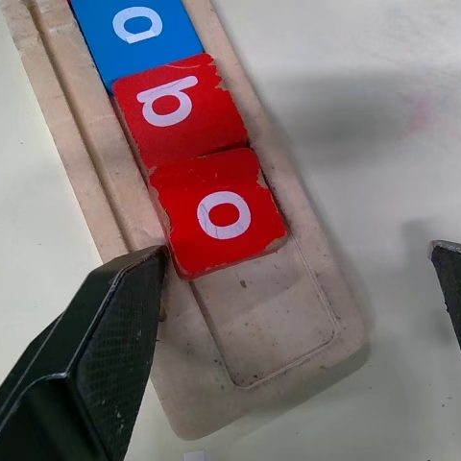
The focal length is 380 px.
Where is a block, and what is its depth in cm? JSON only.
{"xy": [219, 215], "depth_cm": 10.5}
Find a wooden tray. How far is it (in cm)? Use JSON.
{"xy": [257, 328], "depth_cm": 11.5}
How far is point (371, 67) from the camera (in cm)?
15.0
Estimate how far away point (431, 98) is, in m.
0.151
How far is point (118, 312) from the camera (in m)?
0.070
